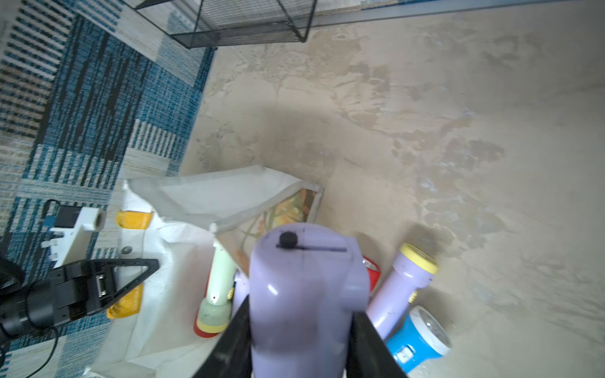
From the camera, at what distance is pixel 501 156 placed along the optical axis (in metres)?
0.261

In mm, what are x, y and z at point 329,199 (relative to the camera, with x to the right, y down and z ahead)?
(52, 18, 360)

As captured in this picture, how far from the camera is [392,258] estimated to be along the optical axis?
30.2cm

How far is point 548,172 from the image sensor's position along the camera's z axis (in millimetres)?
240

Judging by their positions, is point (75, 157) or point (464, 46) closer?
point (464, 46)

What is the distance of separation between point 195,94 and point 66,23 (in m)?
0.273

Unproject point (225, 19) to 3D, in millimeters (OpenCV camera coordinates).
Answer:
(-182, -387, 521)

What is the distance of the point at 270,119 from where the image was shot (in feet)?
1.477

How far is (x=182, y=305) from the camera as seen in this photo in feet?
1.118

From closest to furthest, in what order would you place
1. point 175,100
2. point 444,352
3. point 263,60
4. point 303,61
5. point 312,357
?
point 312,357
point 444,352
point 303,61
point 263,60
point 175,100

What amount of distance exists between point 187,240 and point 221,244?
0.237 m

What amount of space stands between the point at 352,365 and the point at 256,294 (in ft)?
0.147

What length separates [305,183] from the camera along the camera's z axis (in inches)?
14.52

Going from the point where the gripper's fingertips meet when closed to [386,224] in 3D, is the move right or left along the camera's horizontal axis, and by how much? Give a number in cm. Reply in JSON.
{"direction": "right", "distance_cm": 12.8}

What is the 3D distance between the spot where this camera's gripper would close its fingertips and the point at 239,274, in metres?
0.244

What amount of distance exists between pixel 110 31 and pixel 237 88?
0.279 metres

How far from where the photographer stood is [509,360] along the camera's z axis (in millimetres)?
232

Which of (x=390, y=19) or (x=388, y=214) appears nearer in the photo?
(x=388, y=214)

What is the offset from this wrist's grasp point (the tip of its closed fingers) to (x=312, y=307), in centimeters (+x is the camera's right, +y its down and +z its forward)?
(0.4, -1.5, -2.7)

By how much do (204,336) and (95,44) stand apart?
582 millimetres

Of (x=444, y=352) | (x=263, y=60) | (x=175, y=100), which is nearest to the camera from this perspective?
(x=444, y=352)

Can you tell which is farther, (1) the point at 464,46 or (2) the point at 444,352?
(1) the point at 464,46

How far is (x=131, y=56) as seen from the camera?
49.7cm

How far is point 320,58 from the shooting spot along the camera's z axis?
1.351ft

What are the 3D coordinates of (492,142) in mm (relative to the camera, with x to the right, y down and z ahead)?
(244, -53, 267)

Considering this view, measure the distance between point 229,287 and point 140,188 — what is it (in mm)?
171

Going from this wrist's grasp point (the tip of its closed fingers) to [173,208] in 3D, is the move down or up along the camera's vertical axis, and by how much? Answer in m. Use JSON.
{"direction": "up", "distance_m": 0.030}
